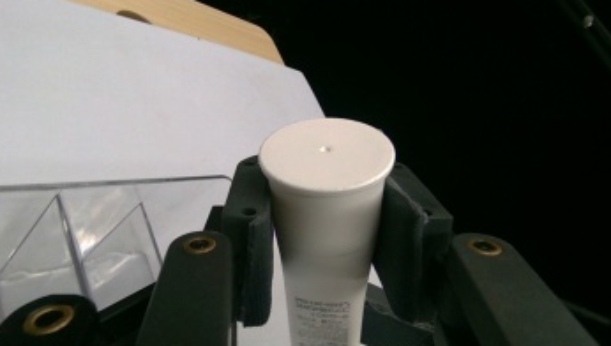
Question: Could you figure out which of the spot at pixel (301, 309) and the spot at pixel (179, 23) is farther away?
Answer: spot at pixel (179, 23)

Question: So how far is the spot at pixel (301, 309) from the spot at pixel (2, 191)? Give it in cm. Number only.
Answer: 10.1

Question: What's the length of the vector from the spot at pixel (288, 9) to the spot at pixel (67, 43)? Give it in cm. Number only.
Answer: 108.3

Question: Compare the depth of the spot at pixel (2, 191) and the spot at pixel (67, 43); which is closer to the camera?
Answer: spot at pixel (2, 191)

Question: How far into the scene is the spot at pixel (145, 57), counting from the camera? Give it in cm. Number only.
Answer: 34.6

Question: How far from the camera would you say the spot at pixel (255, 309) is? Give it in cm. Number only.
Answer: 8.3

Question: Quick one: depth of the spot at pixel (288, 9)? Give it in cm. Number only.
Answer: 127.3

